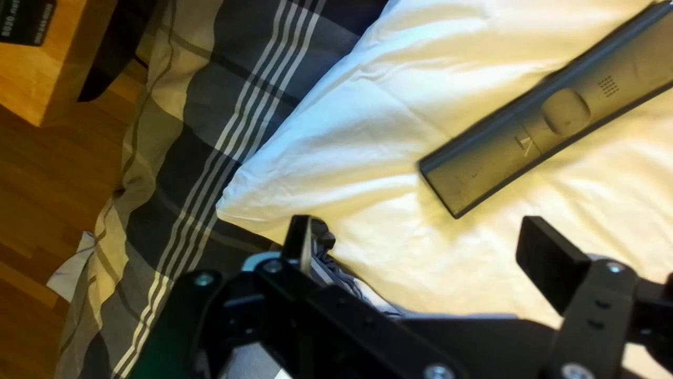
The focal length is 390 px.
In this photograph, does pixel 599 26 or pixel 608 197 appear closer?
pixel 599 26

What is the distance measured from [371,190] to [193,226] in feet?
0.642

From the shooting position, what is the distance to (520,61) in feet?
0.907

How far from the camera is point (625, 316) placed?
0.087 m

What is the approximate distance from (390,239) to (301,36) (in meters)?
0.199

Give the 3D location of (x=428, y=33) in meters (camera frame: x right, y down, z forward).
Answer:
(0.065, -0.114, 0.280)

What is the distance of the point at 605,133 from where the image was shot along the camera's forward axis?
0.927 feet

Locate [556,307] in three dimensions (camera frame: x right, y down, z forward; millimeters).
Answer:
(75, 40, 134)

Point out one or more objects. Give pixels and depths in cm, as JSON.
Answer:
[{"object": "white pillow", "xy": [367, 158], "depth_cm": 30.9}]

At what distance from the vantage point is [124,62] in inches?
14.19

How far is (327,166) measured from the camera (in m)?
0.314

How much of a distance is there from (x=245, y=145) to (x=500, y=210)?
239 millimetres

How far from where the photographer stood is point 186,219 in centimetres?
39.6

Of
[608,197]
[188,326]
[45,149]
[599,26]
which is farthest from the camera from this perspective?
[45,149]

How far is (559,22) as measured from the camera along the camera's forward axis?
0.261 m

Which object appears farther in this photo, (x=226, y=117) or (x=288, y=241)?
(x=226, y=117)

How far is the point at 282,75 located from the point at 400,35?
0.397ft

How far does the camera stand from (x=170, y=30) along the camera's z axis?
1.374 ft
